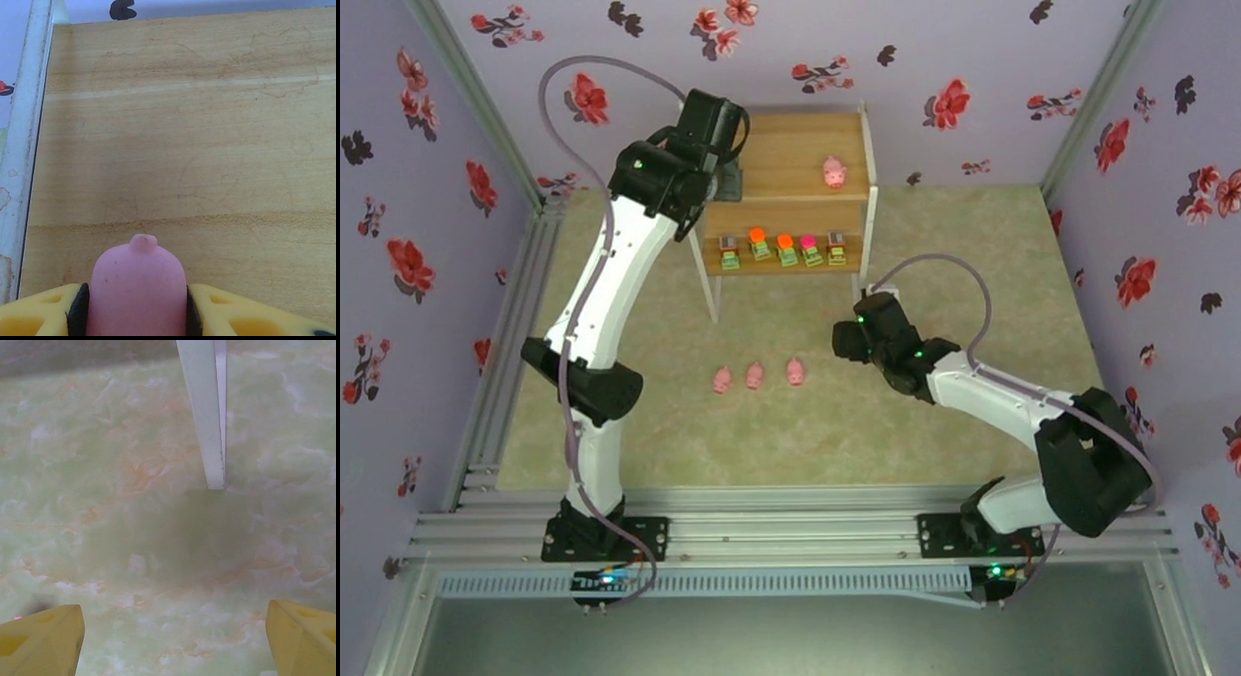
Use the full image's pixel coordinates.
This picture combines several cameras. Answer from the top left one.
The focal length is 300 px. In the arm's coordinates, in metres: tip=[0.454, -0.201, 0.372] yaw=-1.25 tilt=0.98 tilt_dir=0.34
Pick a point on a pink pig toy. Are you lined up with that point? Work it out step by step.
Pink pig toy: pixel (138, 293)
Spot straight below the gripper: (135, 279)
Gap right in the picture ≈ 0.001 m
Gap up in the picture ≈ -0.006 m
Picture right, in the arm's axes = (cos(yaw), sin(yaw)) = (cos(-1.25), sin(-1.25)) = (0.315, -0.949)
Picture up, in the arm's axes = (-sin(yaw), cos(yaw)) = (0.949, 0.315)
Move = gap right × picture right + gap up × picture up = 0.001 × (0.315, -0.949) + (-0.006) × (0.949, 0.315) = (-0.005, -0.003) m
Goal = tip + move = (0.454, -0.201) + (-0.005, -0.003) = (0.449, -0.204) m
Distance to move = √((-0.005)² + (-0.003)²) = 0.006 m
Lined up (within 0.02 m)? 0.006 < 0.02, so yes
